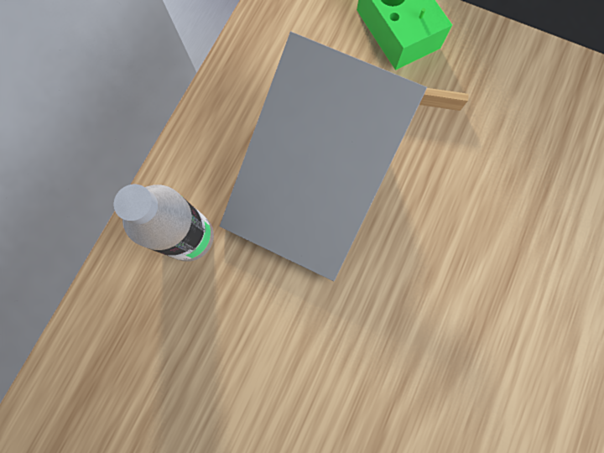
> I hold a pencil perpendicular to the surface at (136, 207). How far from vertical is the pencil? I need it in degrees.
0°
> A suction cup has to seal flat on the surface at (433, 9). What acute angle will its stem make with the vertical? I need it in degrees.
0°
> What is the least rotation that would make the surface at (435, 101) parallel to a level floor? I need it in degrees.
90°
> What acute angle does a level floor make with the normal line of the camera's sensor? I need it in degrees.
78°
